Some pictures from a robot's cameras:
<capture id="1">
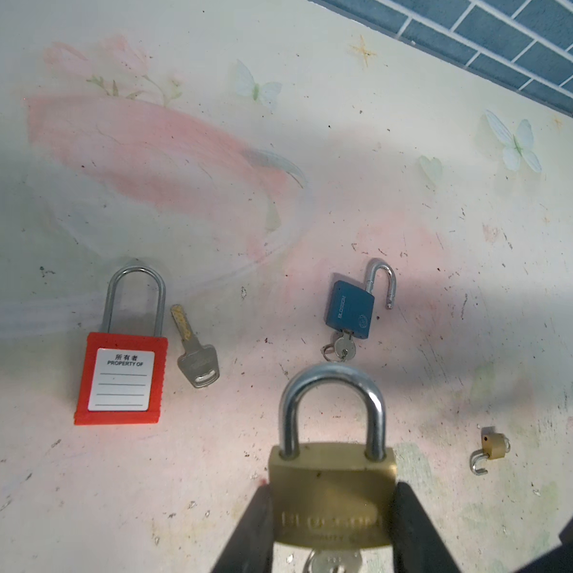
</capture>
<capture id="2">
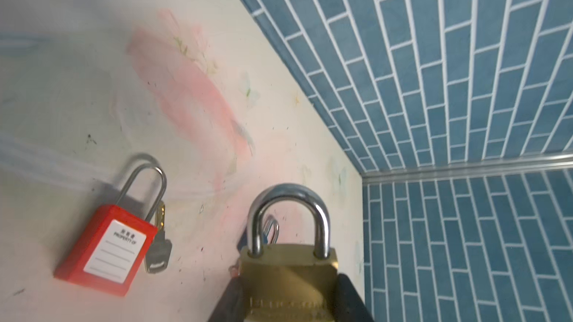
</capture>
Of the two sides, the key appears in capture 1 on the left.
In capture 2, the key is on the left.
